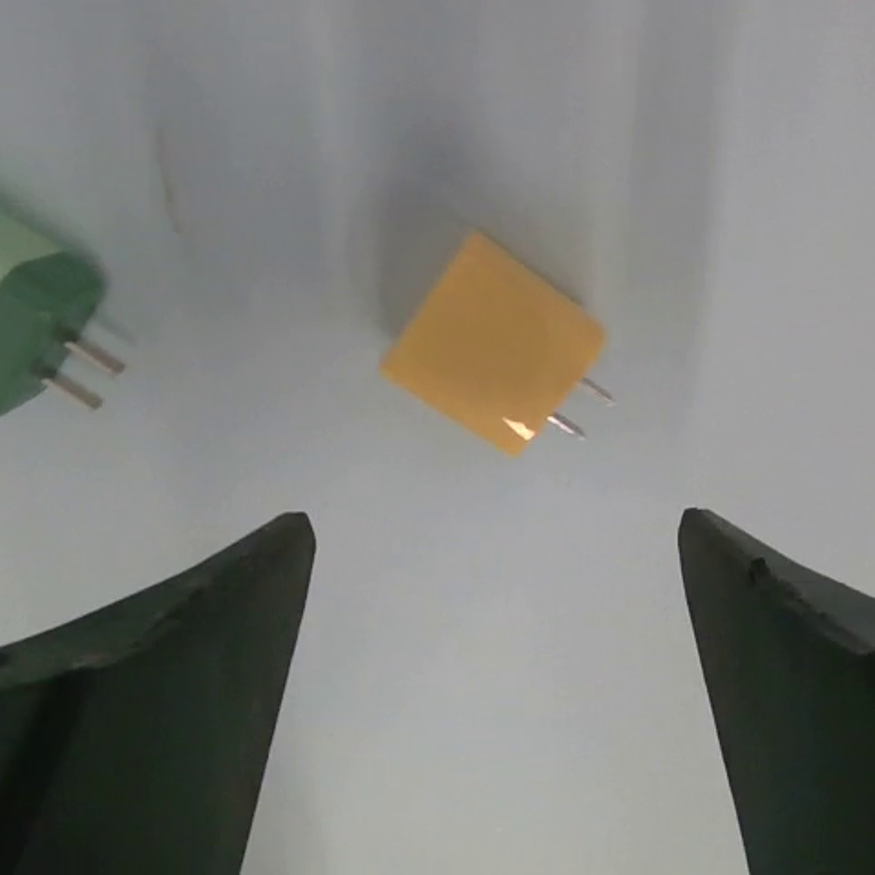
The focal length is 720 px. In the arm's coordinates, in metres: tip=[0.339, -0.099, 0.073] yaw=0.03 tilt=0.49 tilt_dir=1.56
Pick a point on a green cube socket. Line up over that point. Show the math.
Green cube socket: at (2, 300)
Spot straight below the gripper: (490, 454)
Offset right in the image ≈ -0.113 m
Offset up in the image ≈ 0.041 m
Image right, in the arm's axes = (cos(yaw), sin(yaw)) = (cos(0.03), sin(0.03)) = (1.000, 0.030)
Image up, in the arm's axes = (-sin(yaw), cos(yaw)) = (-0.030, 1.000)
Move = offset right × image right + offset up × image up = -0.113 × (1.000, 0.030) + 0.041 × (-0.030, 1.000) = (-0.114, 0.038) m
Target = tip + move = (0.339, -0.099) + (-0.114, 0.038) = (0.225, -0.061) m
Distance to move = √((-0.114)² + 0.038²) = 0.120 m
Lined up already (within 0.02 m)? 0.120 ≥ 0.02, so no
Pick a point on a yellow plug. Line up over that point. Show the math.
Yellow plug: at (497, 346)
Spot straight below the gripper: (490, 454)
Offset right in the image ≈ 0.003 m
Offset up in the image ≈ 0.028 m
Image right, in the arm's axes = (cos(yaw), sin(yaw)) = (cos(0.03), sin(0.03)) = (1.000, 0.030)
Image up, in the arm's axes = (-sin(yaw), cos(yaw)) = (-0.030, 1.000)
Move = offset right × image right + offset up × image up = 0.003 × (1.000, 0.030) + 0.028 × (-0.030, 1.000) = (0.002, 0.028) m
Target = tip + move = (0.339, -0.099) + (0.002, 0.028) = (0.341, -0.071) m
Distance to move = √(0.002² + 0.028²) = 0.028 m
Lined up already (within 0.02 m)? 0.028 ≥ 0.02, so no
